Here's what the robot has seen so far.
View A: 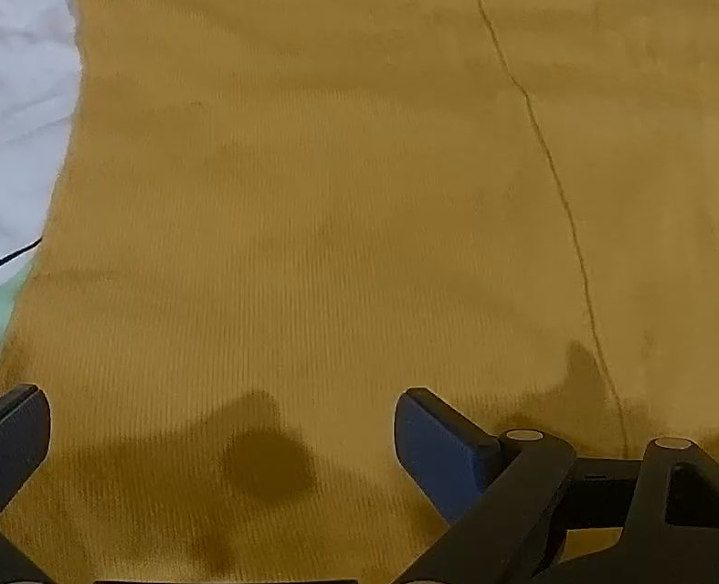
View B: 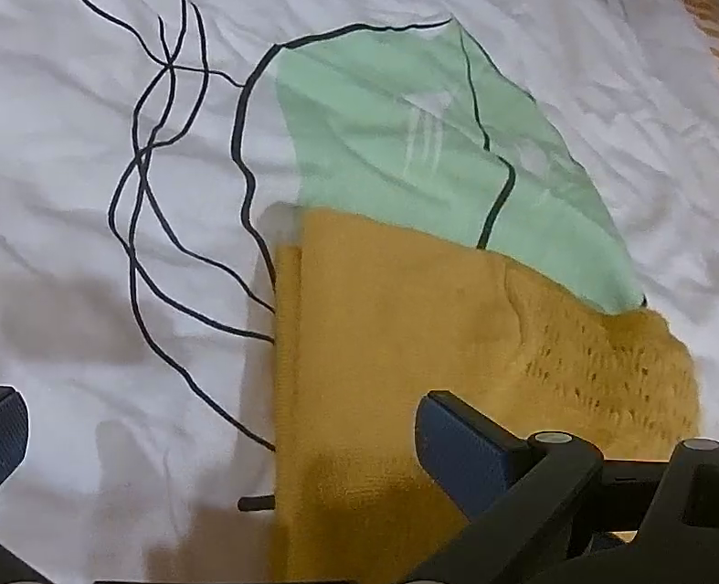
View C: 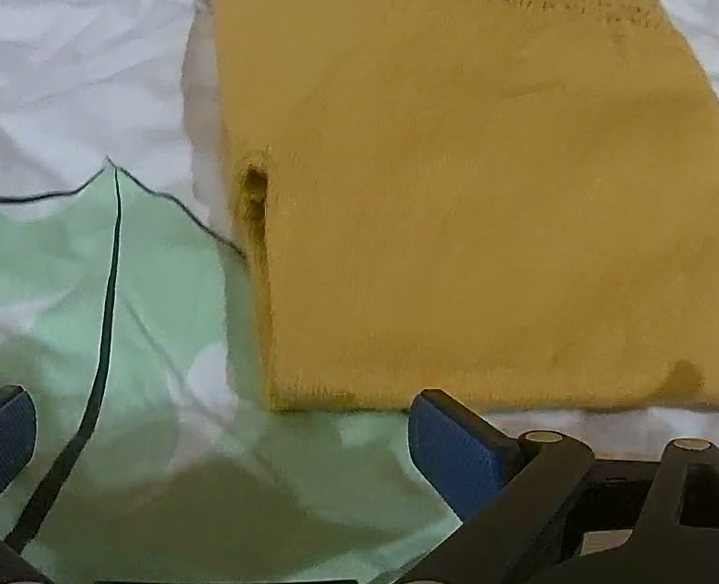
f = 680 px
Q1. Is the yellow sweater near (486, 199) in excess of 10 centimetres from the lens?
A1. yes

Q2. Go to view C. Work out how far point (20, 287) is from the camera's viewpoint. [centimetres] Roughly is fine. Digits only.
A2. 18

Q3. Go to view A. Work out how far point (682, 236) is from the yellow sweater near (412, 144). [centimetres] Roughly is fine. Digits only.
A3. 12

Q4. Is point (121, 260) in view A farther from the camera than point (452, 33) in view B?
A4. no

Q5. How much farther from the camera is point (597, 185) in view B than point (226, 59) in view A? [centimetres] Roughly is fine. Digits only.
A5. 12

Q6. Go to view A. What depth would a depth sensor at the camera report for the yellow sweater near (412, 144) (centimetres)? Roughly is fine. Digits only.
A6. 26

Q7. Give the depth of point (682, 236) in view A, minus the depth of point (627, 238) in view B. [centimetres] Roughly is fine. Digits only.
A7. -12

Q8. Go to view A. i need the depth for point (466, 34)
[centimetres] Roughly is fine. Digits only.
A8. 30

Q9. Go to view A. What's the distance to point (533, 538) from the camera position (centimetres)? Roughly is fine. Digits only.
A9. 8

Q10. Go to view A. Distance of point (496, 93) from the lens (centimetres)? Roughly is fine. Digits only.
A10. 28

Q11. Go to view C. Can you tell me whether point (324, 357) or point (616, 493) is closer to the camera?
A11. point (616, 493)

